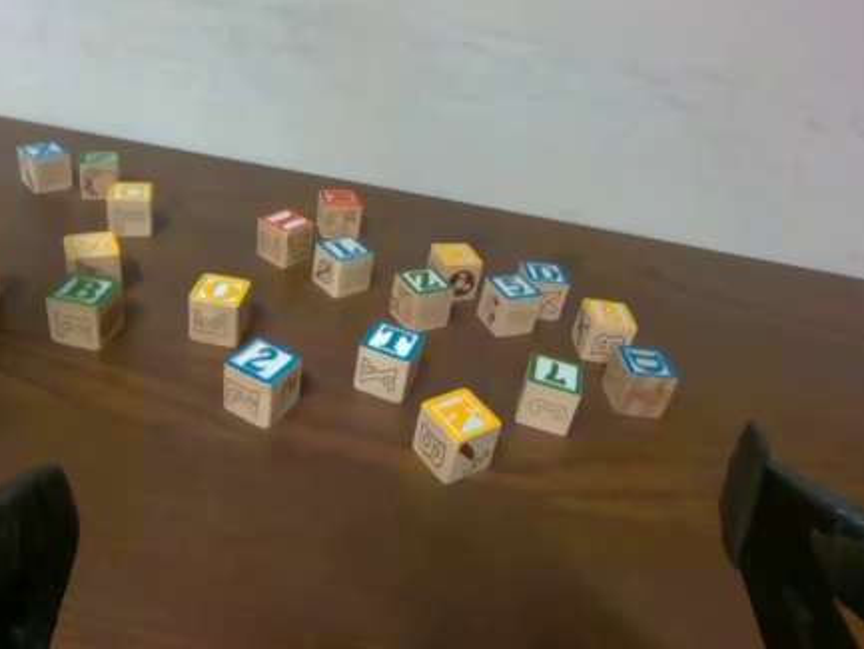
Input: Left or right: where is the yellow-topped cube at pixel column 220, row 308 relative to the jaws?
Output: Left
Input: Horizontal alignment with the yellow block at pixel column 463, row 416 requires moving which way, left or right?
Output: Right
